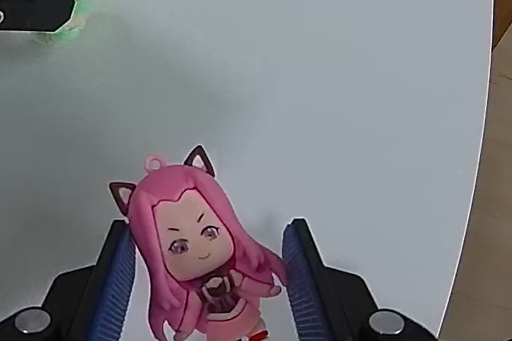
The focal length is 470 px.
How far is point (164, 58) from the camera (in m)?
0.200
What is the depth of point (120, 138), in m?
0.185
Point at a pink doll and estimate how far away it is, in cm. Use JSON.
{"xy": [211, 276], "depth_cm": 10.9}
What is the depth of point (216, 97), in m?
0.189
